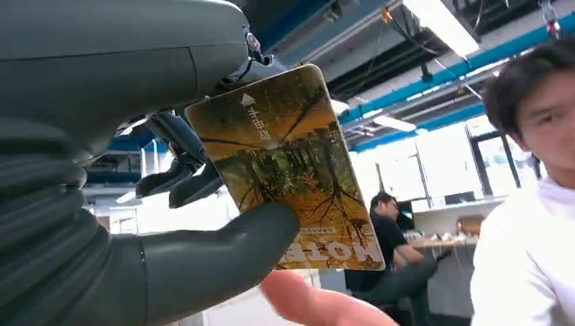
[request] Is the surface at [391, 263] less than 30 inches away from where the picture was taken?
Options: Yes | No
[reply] No
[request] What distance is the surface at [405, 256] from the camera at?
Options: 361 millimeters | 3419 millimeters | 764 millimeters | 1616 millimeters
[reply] 1616 millimeters
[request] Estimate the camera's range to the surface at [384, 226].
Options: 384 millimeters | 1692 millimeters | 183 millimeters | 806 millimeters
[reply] 1692 millimeters
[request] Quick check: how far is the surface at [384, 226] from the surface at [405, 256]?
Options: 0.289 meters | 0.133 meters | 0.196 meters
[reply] 0.196 meters
